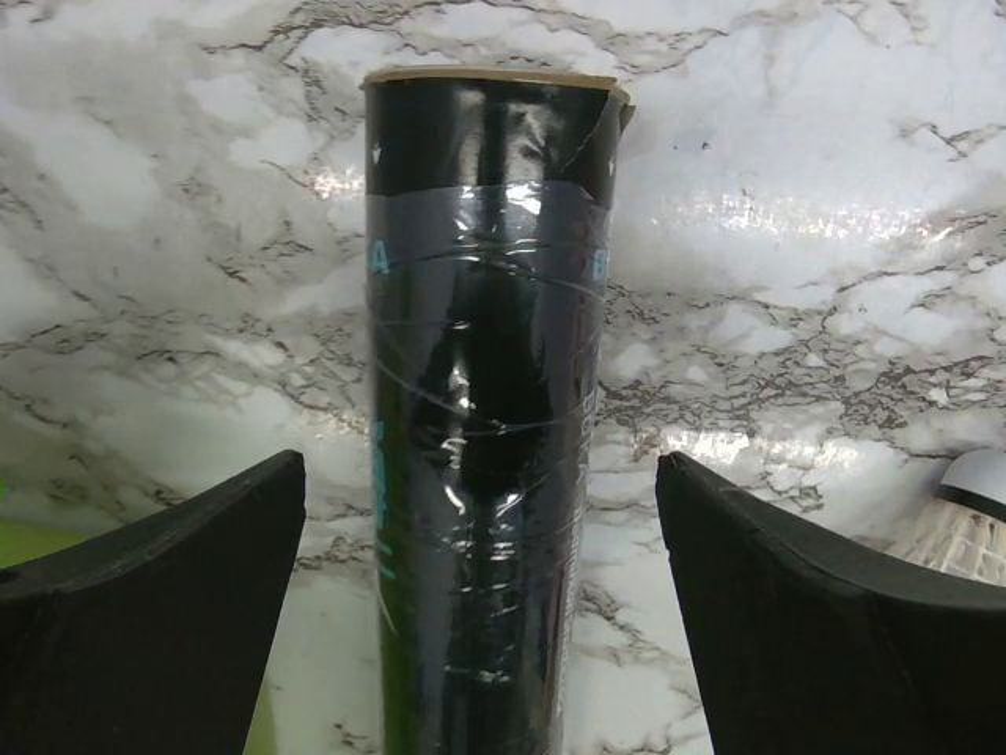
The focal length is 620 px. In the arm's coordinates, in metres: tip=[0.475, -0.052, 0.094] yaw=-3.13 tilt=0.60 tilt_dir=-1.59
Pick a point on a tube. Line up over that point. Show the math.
Tube: at (489, 395)
Going straight down, the gripper lands at: (481, 447)
Error right in the image: about 0.002 m
Error up in the image: about 0.014 m
Image right, in the arm's axes = (cos(yaw), sin(yaw)) = (cos(-3.13), sin(-3.13)) = (-1.000, -0.012)
Image up, in the arm's axes = (-sin(yaw), cos(yaw)) = (0.012, -1.000)
Move = error right * image right + error up * image up = 0.002 * (-1.000, -0.012) + 0.014 * (0.012, -1.000) = (-0.002, -0.014) m
Goal = tip + move = (0.475, -0.052) + (-0.002, -0.014) = (0.473, -0.066) m
Length of the move = sqrt((-0.002)^2 + (-0.014)^2) = 0.014 m
Already lined up (within 0.02 m)? 0.014 < 0.02, so yes
